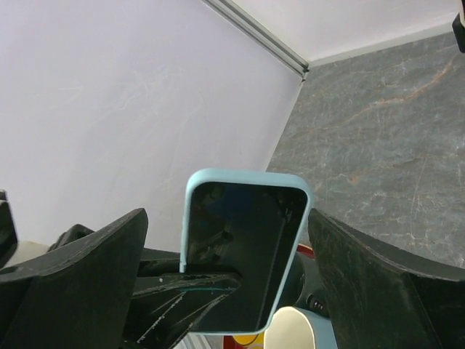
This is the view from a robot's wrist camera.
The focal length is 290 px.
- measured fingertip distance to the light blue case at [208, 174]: 25 mm
